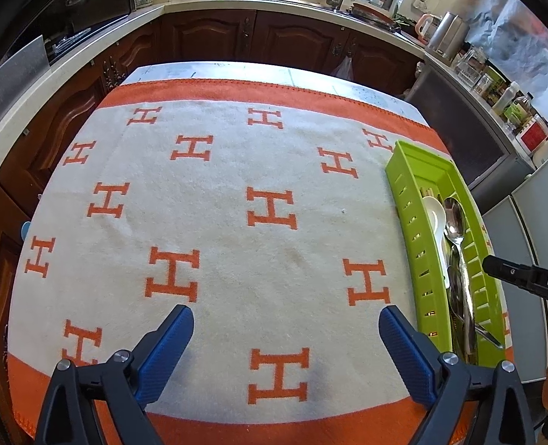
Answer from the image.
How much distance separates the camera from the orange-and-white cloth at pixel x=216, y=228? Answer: The camera is separated from the orange-and-white cloth at pixel x=216, y=228 by 8.2 in.
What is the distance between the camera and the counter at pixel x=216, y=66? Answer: Seen from the camera, the counter at pixel x=216, y=66 lies at a depth of 15.4 in.
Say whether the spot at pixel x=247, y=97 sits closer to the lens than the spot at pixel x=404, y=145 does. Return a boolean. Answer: False
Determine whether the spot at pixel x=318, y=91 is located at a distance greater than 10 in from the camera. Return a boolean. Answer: True
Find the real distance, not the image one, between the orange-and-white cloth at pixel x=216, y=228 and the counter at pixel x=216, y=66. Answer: A string stretched from the orange-and-white cloth at pixel x=216, y=228 to the counter at pixel x=216, y=66 would measure 14.8 in.
